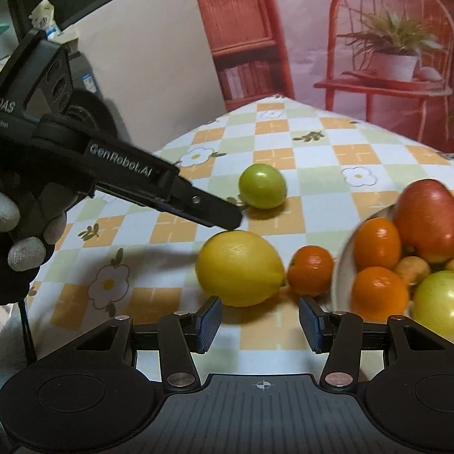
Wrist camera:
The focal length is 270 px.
To pick up the lemon at [239, 268], how wide is it across? A rough figure will do. 6 centimetres.
What is the depth value of the beige plate? A rough figure will do. 19 centimetres.
